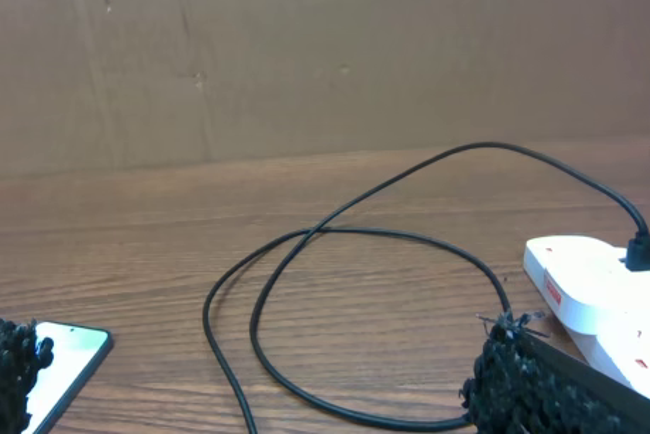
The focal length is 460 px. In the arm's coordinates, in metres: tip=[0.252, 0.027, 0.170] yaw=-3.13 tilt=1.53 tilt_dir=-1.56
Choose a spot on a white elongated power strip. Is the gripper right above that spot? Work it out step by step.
White elongated power strip: at (620, 308)
Where the gripper would land: below the picture
Offset right in the picture ≈ 0.196 m
Offset up in the picture ≈ 0.137 m
Picture right, in the arm's axes = (cos(yaw), sin(yaw)) = (cos(-3.13), sin(-3.13)) = (-1.000, -0.012)
Picture up, in the arm's axes = (-sin(yaw), cos(yaw)) = (0.012, -1.000)
Move = offset right * picture right + offset up * picture up = 0.196 * (-1.000, -0.012) + 0.137 * (0.012, -1.000) = (-0.194, -0.139) m
Target = tip + move = (0.252, 0.027) + (-0.194, -0.139) = (0.058, -0.112) m
Length of the move = sqrt((-0.194)^2 + (-0.139)^2) = 0.239 m
Lined up (within 0.02 m)? 0.239 >= 0.02, so no
